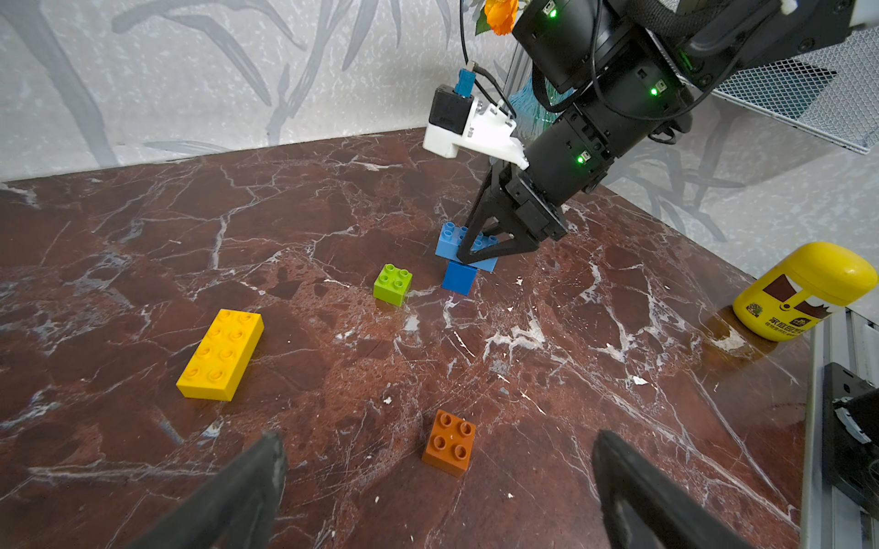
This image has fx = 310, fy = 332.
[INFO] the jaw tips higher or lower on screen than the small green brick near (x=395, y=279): Lower
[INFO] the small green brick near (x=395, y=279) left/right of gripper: Left
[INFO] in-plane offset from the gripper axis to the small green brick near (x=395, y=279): Left 45 mm, down 64 mm
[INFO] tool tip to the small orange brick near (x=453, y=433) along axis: 94 mm
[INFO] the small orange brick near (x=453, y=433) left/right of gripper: Right
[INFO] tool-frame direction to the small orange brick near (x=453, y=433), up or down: Down
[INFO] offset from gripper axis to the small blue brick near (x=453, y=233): Right 17 mm, down 27 mm
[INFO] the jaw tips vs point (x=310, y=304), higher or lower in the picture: Lower
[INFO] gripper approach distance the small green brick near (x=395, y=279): 223 mm
